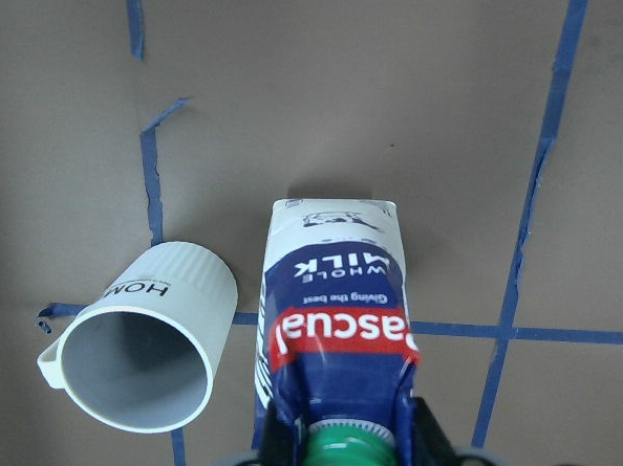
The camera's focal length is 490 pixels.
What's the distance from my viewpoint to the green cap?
Maybe 0.134 m.

